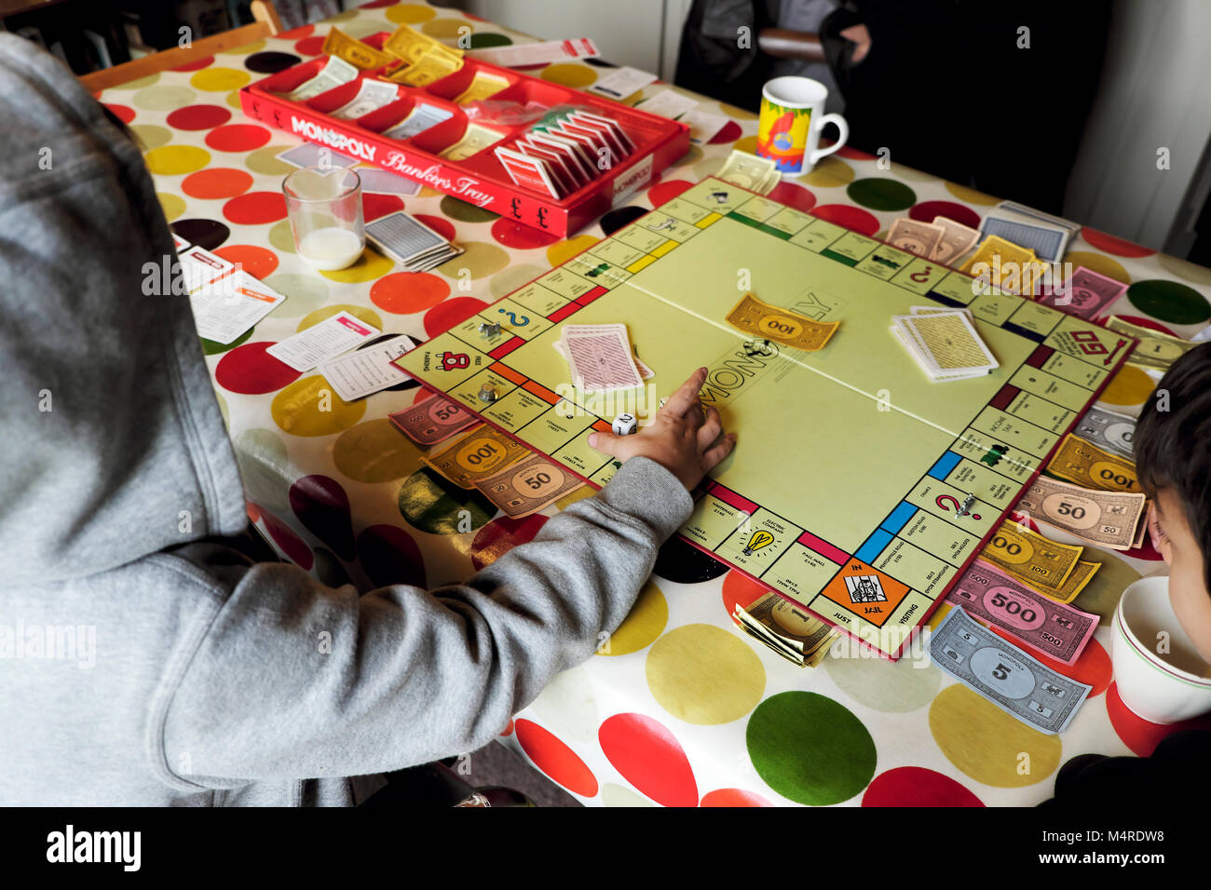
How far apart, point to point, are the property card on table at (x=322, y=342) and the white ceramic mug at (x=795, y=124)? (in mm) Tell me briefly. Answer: ~508 mm
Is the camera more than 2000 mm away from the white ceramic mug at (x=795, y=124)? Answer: Nope
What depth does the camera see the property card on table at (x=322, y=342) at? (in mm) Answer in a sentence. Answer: Its depth is about 916 mm.
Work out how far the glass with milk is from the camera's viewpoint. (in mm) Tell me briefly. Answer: Estimated at 990 mm.
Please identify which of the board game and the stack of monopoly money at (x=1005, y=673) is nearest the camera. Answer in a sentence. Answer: The closer one is the stack of monopoly money.
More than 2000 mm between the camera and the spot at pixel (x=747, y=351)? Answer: Nope
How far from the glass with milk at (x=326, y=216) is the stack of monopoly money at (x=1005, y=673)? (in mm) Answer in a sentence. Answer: My estimate is 655 mm.
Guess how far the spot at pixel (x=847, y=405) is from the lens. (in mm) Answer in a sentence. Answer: The depth is 858 mm.
